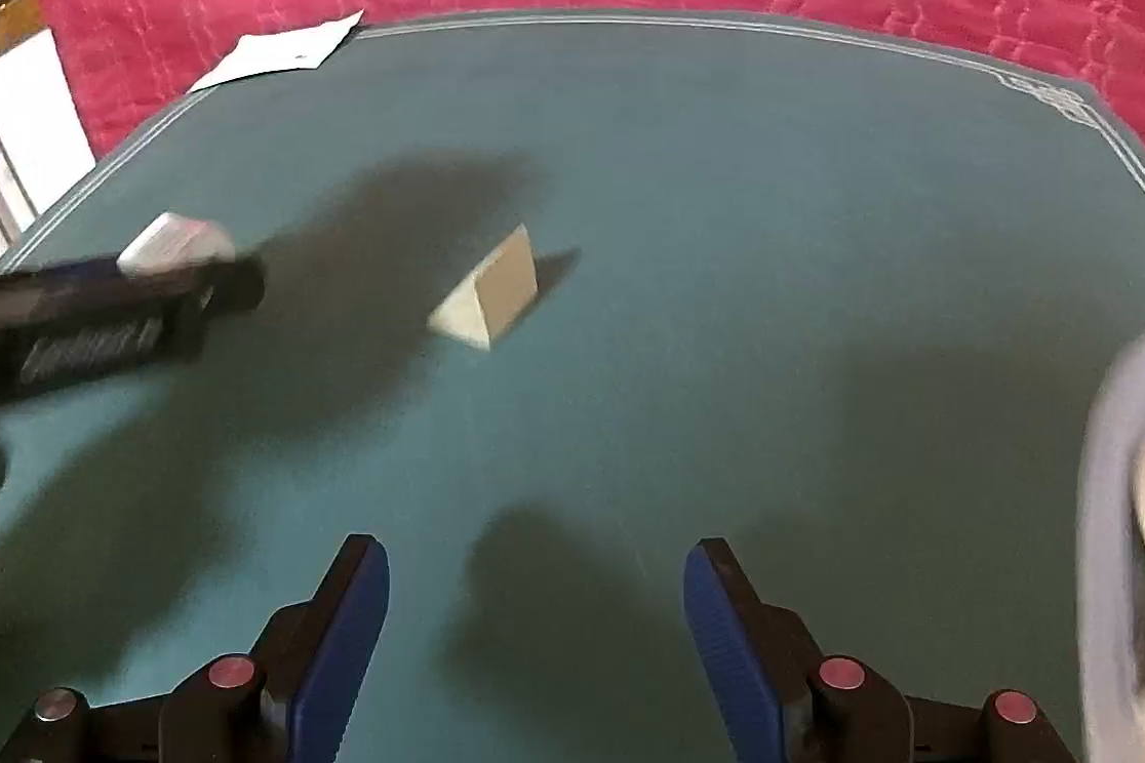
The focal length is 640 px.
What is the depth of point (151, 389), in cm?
20.8
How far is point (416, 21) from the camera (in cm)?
47.5
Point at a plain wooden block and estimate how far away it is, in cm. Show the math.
Pixel: (499, 287)
Opposite edges: (453, 337), (532, 257)
Size in pixels = √((532 - 453)² + (337 - 257)²) = 112 px
Real size ≈ 3.6 cm
Depth = focal length × real size / size in pixels = 640 × 3.6 / 112 = 20.6 cm
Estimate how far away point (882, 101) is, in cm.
29.4
